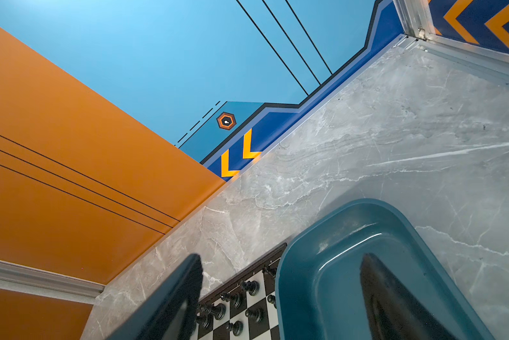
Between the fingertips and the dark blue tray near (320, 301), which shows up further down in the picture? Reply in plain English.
The dark blue tray near (320, 301) is further down in the picture.
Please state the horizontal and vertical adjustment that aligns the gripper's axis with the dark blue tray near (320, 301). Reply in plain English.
53 mm to the right and 204 mm down to line up with the dark blue tray.
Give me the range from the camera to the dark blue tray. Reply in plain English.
271 mm from the camera.
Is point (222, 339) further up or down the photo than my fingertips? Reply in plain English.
Point (222, 339) is further down in the photo.
